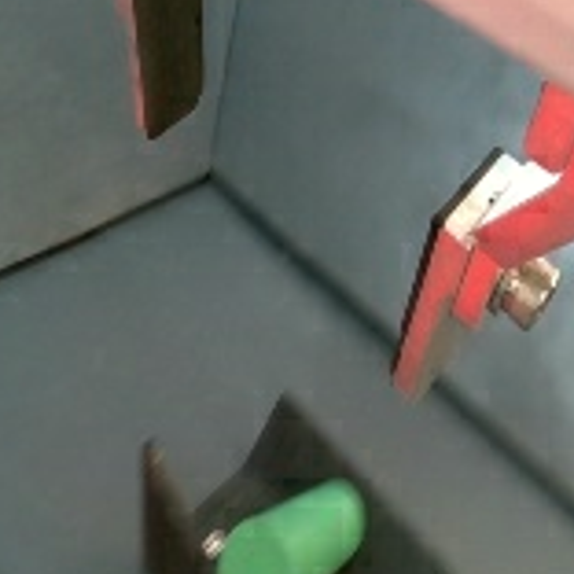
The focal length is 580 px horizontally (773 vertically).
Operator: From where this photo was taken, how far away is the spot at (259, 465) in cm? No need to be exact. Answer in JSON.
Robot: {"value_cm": 33}
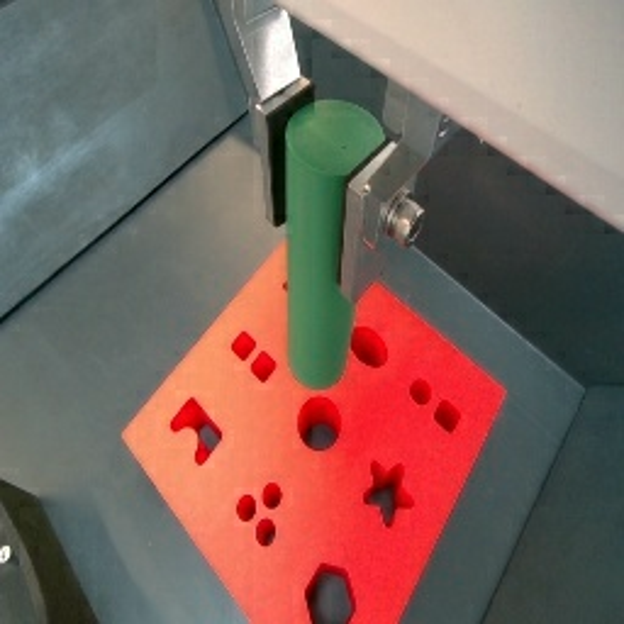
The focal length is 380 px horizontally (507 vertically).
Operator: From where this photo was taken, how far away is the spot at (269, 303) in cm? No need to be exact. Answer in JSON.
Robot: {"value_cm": 36}
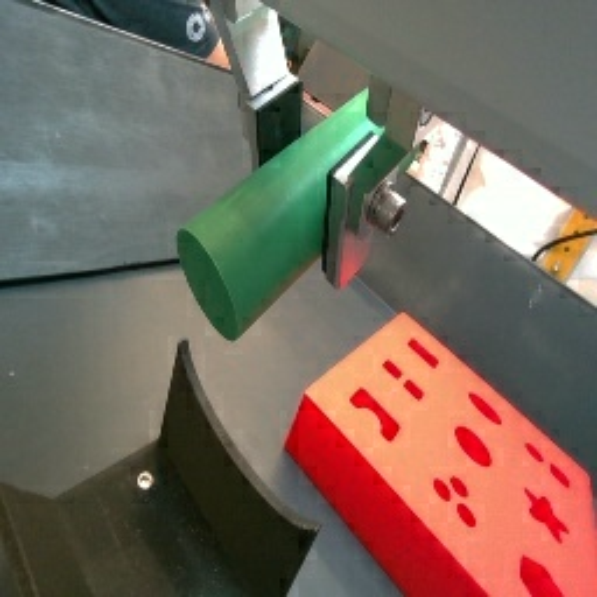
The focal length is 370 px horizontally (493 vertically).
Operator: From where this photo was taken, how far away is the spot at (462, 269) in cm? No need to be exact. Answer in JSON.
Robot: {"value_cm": 53}
